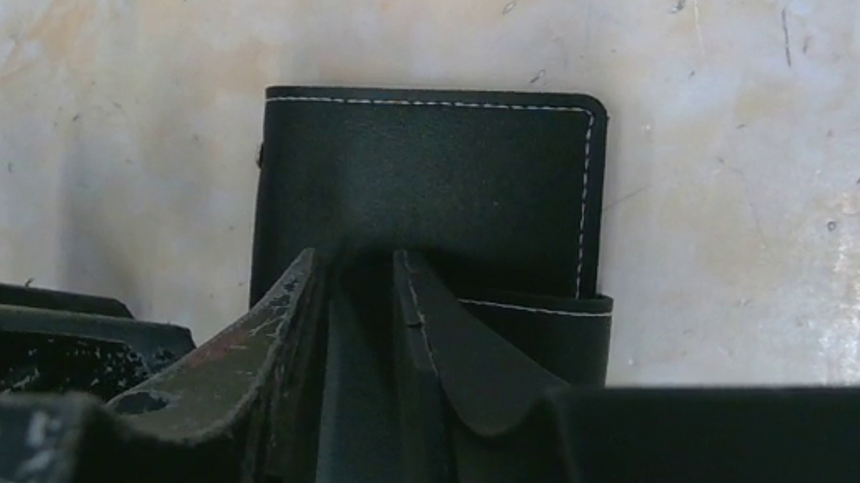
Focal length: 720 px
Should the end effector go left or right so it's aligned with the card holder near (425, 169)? I'd say right.
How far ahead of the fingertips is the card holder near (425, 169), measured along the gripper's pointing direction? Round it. 2 cm along the approach axis.
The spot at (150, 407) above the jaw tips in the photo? No.
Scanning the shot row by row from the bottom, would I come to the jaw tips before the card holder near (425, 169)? Yes.
